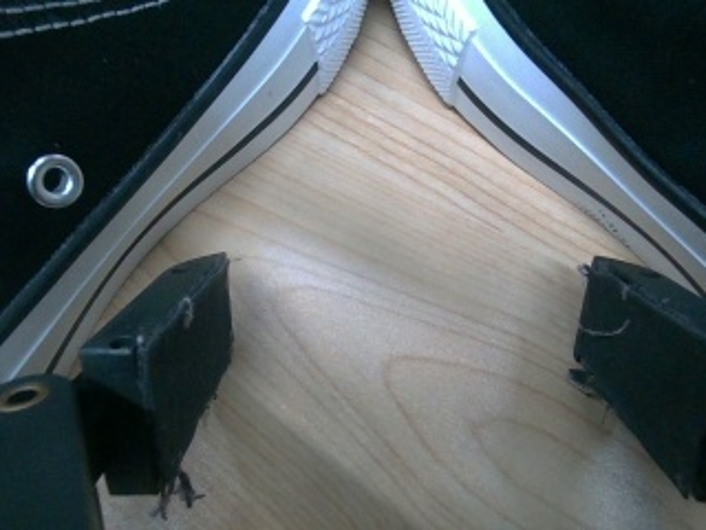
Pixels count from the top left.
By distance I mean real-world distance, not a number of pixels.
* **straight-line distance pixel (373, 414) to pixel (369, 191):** 56 millimeters.
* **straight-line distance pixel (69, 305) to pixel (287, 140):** 70 millimeters.
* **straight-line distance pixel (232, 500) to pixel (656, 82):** 110 millimeters.
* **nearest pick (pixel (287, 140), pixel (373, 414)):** Pixel (373, 414).
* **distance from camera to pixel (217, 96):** 100 millimeters.
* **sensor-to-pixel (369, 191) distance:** 124 millimeters.
